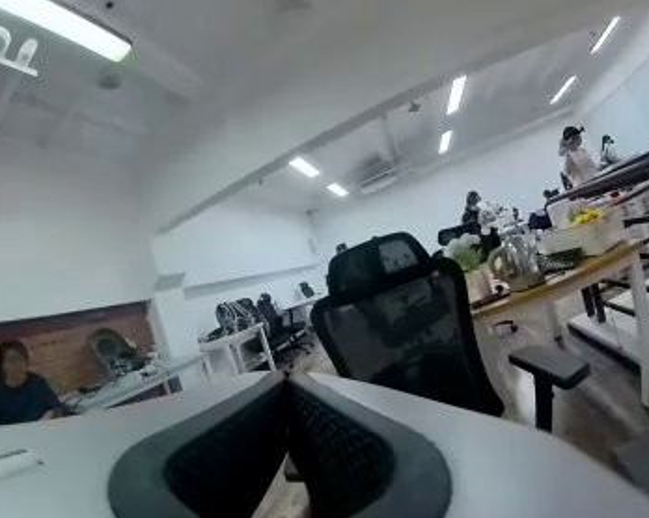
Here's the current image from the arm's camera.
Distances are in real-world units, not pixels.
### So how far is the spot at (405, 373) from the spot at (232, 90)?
Approximately 2.77 meters

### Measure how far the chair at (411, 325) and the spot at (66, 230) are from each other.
Approximately 2.92 meters

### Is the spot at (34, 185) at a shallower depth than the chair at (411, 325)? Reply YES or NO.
NO

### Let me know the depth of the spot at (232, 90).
Approximately 2.38 meters

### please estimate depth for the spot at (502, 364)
Approximately 1.93 meters

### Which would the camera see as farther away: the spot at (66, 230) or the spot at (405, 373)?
The spot at (66, 230)

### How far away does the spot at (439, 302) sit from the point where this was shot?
Approximately 0.90 meters

